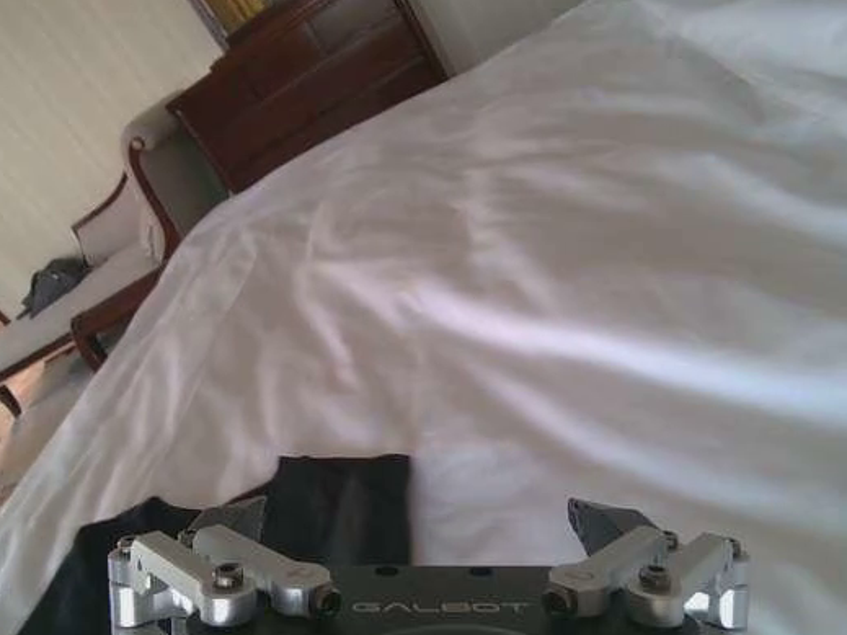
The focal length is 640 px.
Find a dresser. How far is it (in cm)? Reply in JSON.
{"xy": [338, 49], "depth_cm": 269.2}
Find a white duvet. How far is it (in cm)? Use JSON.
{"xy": [607, 273], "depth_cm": 48.3}
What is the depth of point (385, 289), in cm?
68.9
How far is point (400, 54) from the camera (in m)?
2.678
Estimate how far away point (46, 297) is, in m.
3.672
